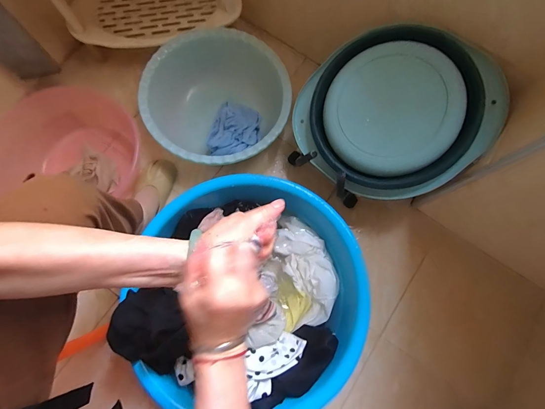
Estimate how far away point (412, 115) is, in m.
0.59
